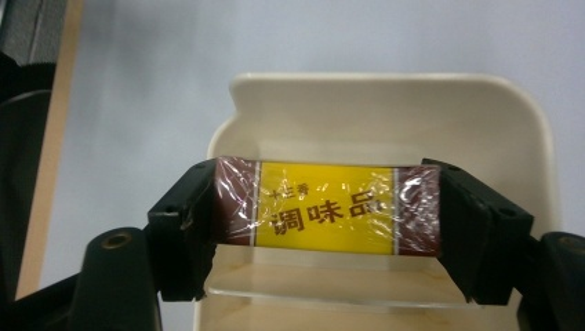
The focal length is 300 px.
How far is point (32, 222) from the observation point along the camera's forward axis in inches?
8.70

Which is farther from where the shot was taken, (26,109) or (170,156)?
(26,109)

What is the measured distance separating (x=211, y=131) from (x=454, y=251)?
0.180 m

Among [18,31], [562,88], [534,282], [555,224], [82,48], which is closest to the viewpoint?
[534,282]

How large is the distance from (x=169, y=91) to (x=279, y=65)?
85 millimetres

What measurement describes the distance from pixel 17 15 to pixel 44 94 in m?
0.984

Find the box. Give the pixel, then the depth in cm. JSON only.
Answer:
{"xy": [324, 207], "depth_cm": 7.1}

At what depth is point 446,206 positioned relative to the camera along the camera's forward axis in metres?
0.075

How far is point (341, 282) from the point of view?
0.586 feet

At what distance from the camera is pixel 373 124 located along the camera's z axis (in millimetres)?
163

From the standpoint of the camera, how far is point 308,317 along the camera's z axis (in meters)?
0.193

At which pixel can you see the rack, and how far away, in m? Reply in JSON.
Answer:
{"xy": [385, 109], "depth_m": 0.144}

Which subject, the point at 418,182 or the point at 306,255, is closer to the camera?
the point at 418,182

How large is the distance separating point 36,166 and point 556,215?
36.5 centimetres

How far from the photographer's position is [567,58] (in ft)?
0.687

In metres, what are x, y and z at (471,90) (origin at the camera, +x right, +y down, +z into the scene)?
(0.072, -0.030, 0.120)

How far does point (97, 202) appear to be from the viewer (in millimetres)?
215

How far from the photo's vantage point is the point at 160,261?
0.211ft

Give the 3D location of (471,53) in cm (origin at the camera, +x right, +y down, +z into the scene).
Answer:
(12.9, -8.1, 21.4)
